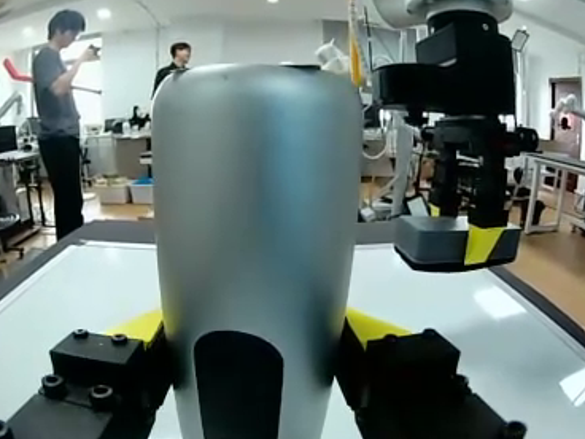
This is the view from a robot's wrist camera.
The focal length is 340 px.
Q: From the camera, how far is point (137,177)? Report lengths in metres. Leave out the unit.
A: 3.704
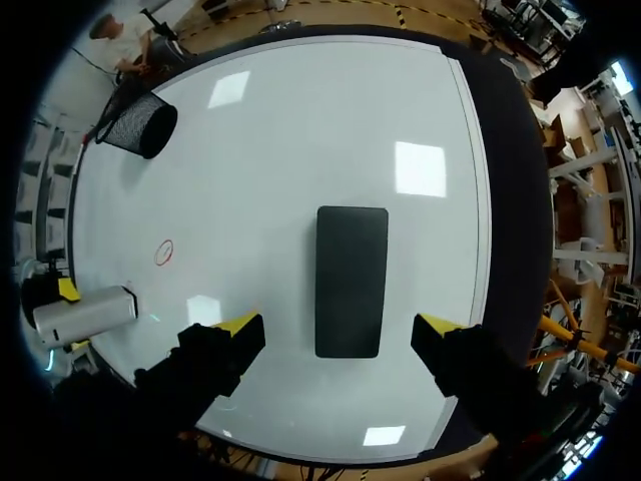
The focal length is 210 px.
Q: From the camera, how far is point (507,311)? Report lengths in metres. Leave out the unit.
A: 0.166
